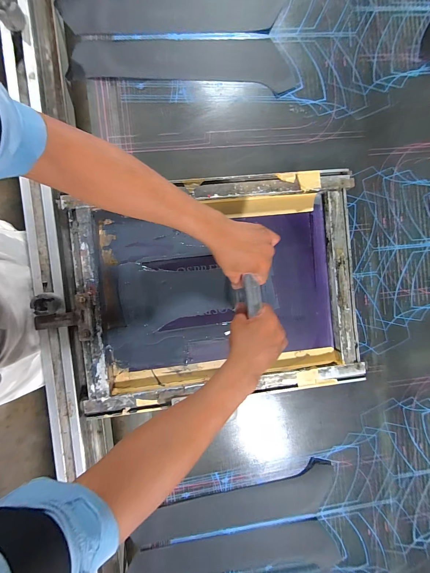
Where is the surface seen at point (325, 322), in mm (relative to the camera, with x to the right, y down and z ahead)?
(231, 74, 532)

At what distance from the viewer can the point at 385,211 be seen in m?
0.544

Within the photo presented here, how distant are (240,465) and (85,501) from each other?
0.367 metres

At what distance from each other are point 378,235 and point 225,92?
0.431 metres

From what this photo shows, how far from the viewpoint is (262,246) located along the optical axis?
372 mm

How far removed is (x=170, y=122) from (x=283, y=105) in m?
0.234

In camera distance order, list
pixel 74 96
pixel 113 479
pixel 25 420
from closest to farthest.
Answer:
1. pixel 113 479
2. pixel 74 96
3. pixel 25 420

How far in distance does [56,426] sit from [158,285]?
0.315 metres

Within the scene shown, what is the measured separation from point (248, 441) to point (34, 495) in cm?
38.8

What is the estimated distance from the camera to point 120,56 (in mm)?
488

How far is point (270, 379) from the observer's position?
0.499 meters

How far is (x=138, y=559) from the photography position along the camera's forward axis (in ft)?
1.661

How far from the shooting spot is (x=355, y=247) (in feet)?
1.766

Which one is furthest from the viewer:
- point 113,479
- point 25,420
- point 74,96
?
point 25,420

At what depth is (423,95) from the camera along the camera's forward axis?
54.5cm

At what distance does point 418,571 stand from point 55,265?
3.261 feet

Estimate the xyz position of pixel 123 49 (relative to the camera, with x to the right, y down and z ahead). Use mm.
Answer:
(-174, -453, 488)

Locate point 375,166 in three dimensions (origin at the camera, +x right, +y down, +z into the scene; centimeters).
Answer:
(33.7, -25.2, 53.7)

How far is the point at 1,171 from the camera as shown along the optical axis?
0.243 m

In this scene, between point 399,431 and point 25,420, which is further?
point 25,420

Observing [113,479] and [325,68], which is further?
[325,68]

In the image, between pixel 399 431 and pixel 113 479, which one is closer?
pixel 113 479

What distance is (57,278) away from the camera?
18.17 inches
